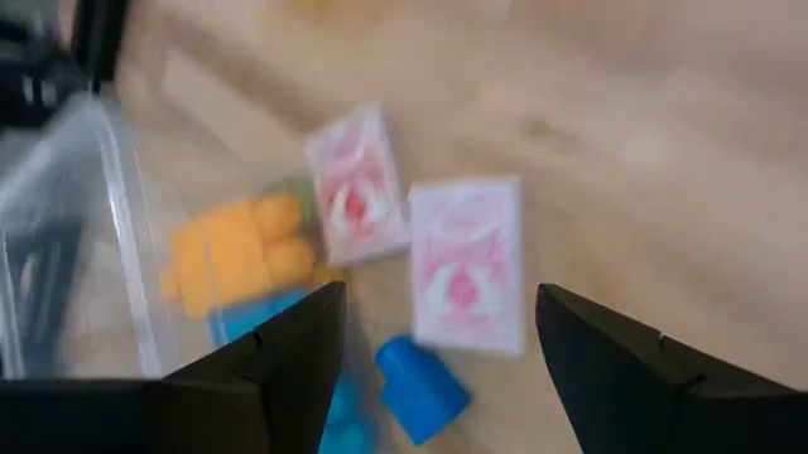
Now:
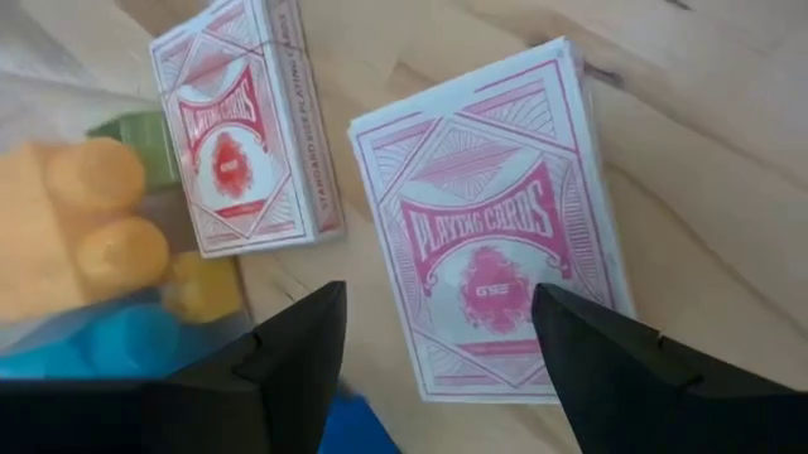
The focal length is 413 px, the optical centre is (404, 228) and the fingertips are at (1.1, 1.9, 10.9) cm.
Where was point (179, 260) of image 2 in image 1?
[317, 266]
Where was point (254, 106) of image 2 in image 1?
[372, 172]
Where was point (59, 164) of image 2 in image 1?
[261, 207]
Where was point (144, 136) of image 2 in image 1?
[299, 192]
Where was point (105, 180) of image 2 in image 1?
[285, 216]
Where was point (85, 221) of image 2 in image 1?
[273, 240]
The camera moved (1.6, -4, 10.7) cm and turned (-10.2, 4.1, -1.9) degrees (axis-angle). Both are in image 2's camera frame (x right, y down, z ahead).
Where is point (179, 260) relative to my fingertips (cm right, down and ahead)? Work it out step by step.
Same point in image 1: (317, 266)
Lens distortion: small
With the camera's turn undone = (317, 266) rotated by (10.2, -4.1, 1.9) degrees = (286, 189)
Parallax in x = 286 − 179 = 107 px
Pixels from centre = 286 − 404 = -118 px
Depth = (focal length × move right − pixels from centre × move ahead) / parallax = (413 × 1.6 − (-118) × 10.7) / 107 = (660.8 − (-1262.6)) / 107 = 1923.4 / 107 = 18.0 cm
Right of the camera = (x − centre x) × depth / focal length = (179 − 404) × 18.0 / 413 = -9.8 cm
Down from the camera = (y − centre y) × depth / focal length = (260 − 228) × 18.0 / 413 = 1.4 cm
Offset = (right, down, depth) − fingertips = (-9.8, 1.4, 18.0) − (1.1, 1.9, 10.9) = (-10.9, -0.5, 7.1) cm
Between the fingers? no
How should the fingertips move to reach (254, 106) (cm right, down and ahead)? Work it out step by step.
Same point in image 1: (372, 172)
Lens distortion: small
With the camera's turn undone = (372, 172) rotated by (10.2, -4.1, 1.9) degrees = (343, 92)
Parallax in x = 343 − 254 = 89 px
Pixels from centre = 343 − 404 = -61 px
Depth = (focal length × move right − pixels from centre × move ahead) / parallax = (413 × 1.6 − (-61) × 10.7) / 89 = (660.8 − (-652.7)) / 89 = 1313.5 / 89 = 14.8 cm
Right of the camera = (x − centre x) × depth / focal length = (254 − 404) × 14.8 / 413 = -5.4 cm
Down from the camera = (y − centre y) × depth / focal length = (106 − 228) × 14.8 / 413 = -4.4 cm
Offset = (right, down, depth) − fingertips = (-5.4, -4.4, 14.8) − (1.1, 1.9, 10.9) = (-6.5, -6.3, 3.9) cm
Between the fingers? no
